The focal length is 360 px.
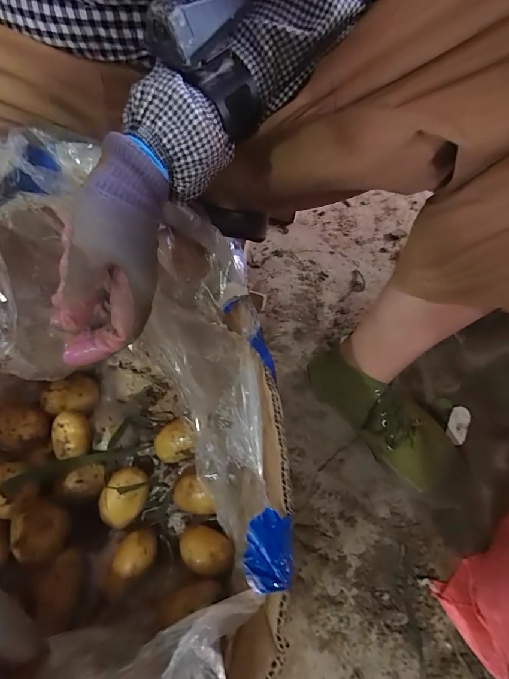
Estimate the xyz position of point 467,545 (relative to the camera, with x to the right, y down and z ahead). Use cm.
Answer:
(25.9, 25.0, 43.6)

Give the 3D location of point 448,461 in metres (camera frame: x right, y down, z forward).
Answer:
(0.250, 0.157, 0.463)

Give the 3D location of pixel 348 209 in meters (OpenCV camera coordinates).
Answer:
(0.174, -0.241, 0.669)

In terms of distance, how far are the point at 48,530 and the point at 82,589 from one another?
0.077 metres

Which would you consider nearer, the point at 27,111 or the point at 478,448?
the point at 27,111

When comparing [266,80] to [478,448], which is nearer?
[266,80]

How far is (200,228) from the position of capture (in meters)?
0.313

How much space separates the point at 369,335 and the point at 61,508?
0.407 meters

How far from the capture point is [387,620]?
405 millimetres

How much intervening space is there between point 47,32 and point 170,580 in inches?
20.43

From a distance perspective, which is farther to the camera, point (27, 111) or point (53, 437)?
point (53, 437)

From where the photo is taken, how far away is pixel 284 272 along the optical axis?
61.9 centimetres

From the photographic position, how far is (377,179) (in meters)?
0.246

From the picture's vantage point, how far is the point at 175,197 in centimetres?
26.8

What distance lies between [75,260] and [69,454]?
0.929ft

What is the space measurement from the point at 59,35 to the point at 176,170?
0.155 m

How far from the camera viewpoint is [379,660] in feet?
1.284

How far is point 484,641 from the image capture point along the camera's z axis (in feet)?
1.267

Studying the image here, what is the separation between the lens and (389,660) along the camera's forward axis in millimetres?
391

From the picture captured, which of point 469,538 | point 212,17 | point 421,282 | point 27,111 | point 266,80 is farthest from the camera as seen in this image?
point 469,538

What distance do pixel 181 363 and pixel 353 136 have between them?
11.19 inches

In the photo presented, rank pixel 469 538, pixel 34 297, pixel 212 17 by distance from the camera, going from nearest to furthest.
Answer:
pixel 212 17 → pixel 34 297 → pixel 469 538

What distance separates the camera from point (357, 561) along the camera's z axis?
1.410 ft
